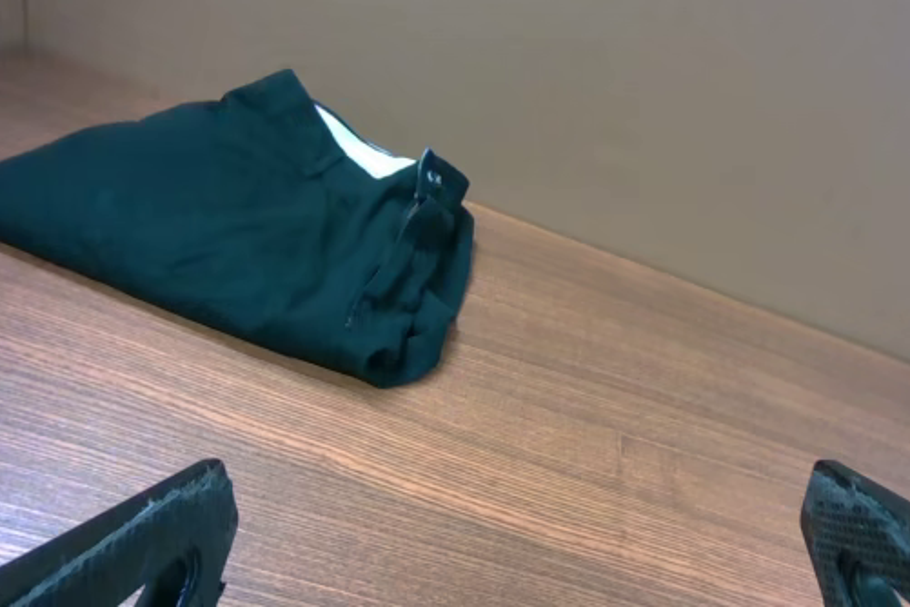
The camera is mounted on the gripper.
Is the cloth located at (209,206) to the gripper's left or to its right?
Answer:
left
How much distance separates the camera from the cloth? I need it in centimeters.
Answer:
37.8 centimetres
